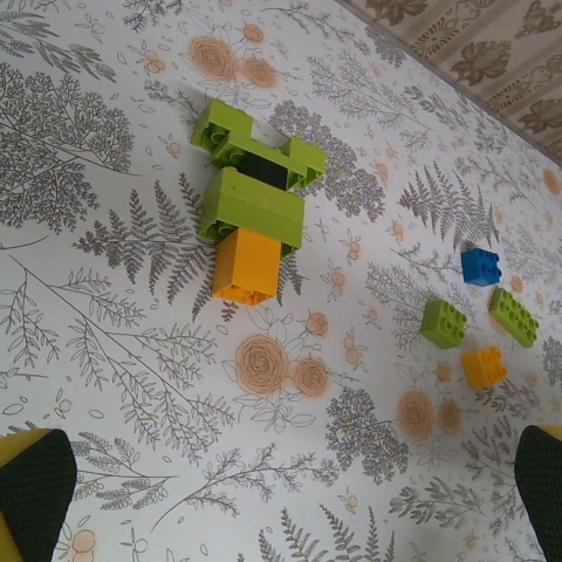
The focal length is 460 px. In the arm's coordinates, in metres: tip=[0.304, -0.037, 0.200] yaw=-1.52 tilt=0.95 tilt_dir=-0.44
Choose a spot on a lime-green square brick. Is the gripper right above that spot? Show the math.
Lime-green square brick: pixel (443, 322)
Going straight down, the gripper lands at: (100, 451)
Gap right in the image ~ 0.260 m
Gap up in the image ~ 0.099 m
Image right, in the arm's axes = (cos(yaw), sin(yaw)) = (cos(-1.52), sin(-1.52)) = (0.051, -0.999)
Image up, in the arm's axes = (-sin(yaw), cos(yaw)) = (0.999, 0.051)
Move = gap right * image right + gap up * image up = 0.260 * (0.051, -0.999) + 0.099 * (0.999, 0.051) = (0.112, -0.255) m
New position = tip + move = (0.304, -0.037) + (0.112, -0.255) = (0.416, -0.292) m
Distance to move = sqrt(0.112**2 + (-0.255)**2) = 0.279 m
Lined up (within 0.02 m)? 0.279 >= 0.02, so no
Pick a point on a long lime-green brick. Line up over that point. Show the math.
Long lime-green brick: pixel (240, 201)
Going straight down, the gripper lands at: (100, 451)
Gap right in the image ~ 0.061 m
Gap up in the image ~ 0.150 m
Image right, in the arm's axes = (cos(yaw), sin(yaw)) = (cos(-1.52), sin(-1.52)) = (0.051, -0.999)
Image up, in the arm's axes = (-sin(yaw), cos(yaw)) = (0.999, 0.051)
Move = gap right * image right + gap up * image up = 0.061 * (0.051, -0.999) + 0.150 * (0.999, 0.051) = (0.153, -0.053) m
New position = tip + move = (0.304, -0.037) + (0.153, -0.053) = (0.457, -0.090) m
Distance to move = sqrt(0.153**2 + (-0.053)**2) = 0.162 m
Already lined up (within 0.02 m)? 0.162 >= 0.02, so no
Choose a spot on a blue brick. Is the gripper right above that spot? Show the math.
Blue brick: pixel (482, 272)
Going straight down, the gripper lands at: (100, 451)
Gap right in the image ~ 0.330 m
Gap up in the image ~ 0.158 m
Image right, in the arm's axes = (cos(yaw), sin(yaw)) = (cos(-1.52), sin(-1.52)) = (0.051, -0.999)
Image up, in the arm's axes = (-sin(yaw), cos(yaw)) = (0.999, 0.051)
Move = gap right * image right + gap up * image up = 0.330 * (0.051, -0.999) + 0.158 * (0.999, 0.051) = (0.175, -0.322) m
New position = tip + move = (0.304, -0.037) + (0.175, -0.322) = (0.479, -0.359) m
Distance to move = sqrt(0.175**2 + (-0.322)**2) = 0.366 m
Lined up (within 0.02 m)? 0.366 >= 0.02, so no
